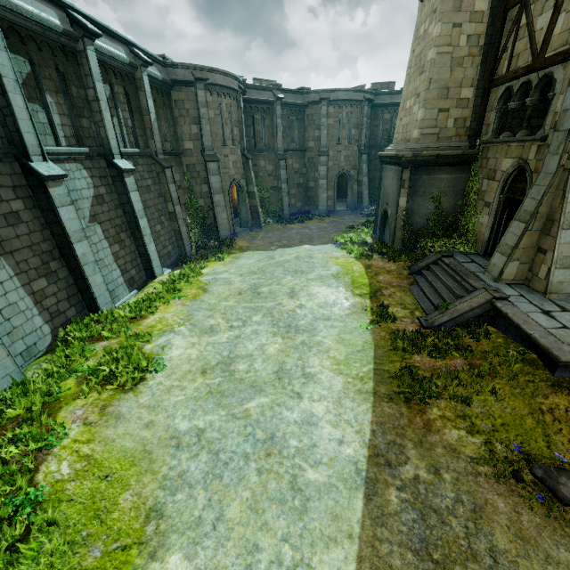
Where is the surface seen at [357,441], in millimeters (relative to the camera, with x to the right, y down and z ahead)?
(1497, 3224, 5879)

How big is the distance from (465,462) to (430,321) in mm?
4836

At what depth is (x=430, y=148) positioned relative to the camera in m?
12.5

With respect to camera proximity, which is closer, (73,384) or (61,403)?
(61,403)

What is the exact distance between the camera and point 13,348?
763 centimetres

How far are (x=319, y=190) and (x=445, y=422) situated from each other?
78.8ft

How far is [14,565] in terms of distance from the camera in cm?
391

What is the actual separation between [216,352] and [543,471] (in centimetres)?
753

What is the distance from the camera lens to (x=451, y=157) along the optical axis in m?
12.5

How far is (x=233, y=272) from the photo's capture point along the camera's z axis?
44.2 feet

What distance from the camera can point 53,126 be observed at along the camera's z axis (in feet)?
30.6

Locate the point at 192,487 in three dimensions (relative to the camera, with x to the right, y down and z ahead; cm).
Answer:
(-165, 363, 510)

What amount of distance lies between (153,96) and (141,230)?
26.0 feet

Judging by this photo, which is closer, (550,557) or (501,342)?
(550,557)

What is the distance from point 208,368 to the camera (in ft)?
25.9

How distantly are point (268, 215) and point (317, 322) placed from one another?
17432 millimetres

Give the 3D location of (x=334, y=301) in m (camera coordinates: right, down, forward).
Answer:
(1.89, 0.63, 10.88)

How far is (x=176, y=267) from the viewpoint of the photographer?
15680 millimetres

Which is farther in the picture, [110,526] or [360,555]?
[110,526]

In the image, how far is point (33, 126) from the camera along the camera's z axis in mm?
8188

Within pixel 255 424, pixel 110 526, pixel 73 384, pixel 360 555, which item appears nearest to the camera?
pixel 360 555

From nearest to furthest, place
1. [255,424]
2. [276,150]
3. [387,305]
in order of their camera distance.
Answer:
[255,424], [387,305], [276,150]

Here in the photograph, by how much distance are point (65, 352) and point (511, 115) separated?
16759 mm
